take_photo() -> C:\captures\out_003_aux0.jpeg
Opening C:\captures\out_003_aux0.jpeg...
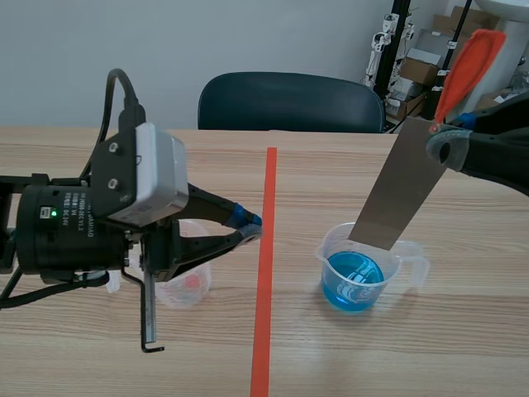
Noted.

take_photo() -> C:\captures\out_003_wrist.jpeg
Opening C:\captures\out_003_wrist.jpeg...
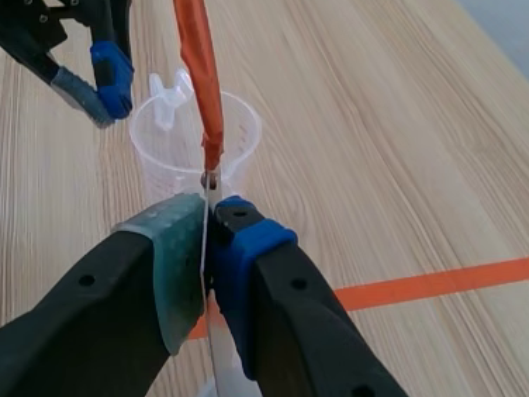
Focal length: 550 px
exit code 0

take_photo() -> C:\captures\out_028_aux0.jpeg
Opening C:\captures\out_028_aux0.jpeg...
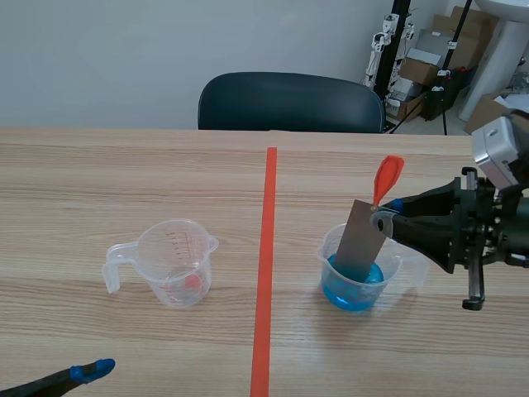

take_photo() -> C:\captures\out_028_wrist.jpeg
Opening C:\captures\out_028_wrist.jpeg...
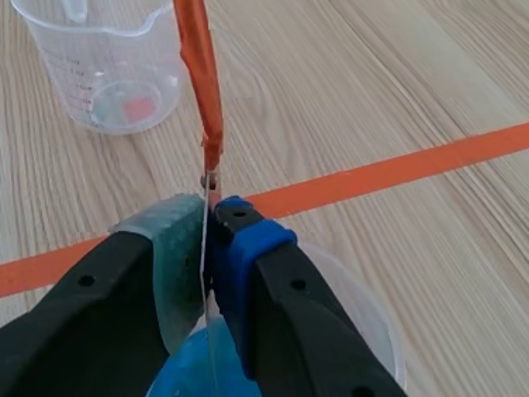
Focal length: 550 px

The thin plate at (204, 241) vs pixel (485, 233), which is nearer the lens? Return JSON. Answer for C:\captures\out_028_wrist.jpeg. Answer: {"estimate": "thin plate at (204, 241)"}
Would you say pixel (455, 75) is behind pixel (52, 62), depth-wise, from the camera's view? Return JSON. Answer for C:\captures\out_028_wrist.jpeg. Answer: {"estimate": true}
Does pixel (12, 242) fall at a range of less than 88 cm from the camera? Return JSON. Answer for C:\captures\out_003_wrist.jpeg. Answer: {"estimate": true}
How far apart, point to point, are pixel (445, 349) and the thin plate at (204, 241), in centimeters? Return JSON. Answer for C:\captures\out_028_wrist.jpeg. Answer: {"estimate_cm": 18.4}
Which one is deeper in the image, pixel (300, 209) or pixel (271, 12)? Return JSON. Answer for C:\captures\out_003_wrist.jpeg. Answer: {"estimate": "pixel (271, 12)"}
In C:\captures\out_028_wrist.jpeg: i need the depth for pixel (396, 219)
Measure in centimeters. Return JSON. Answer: {"estimate_cm": 31.0}
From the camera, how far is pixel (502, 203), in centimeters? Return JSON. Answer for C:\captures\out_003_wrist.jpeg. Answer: {"estimate_cm": 49.2}
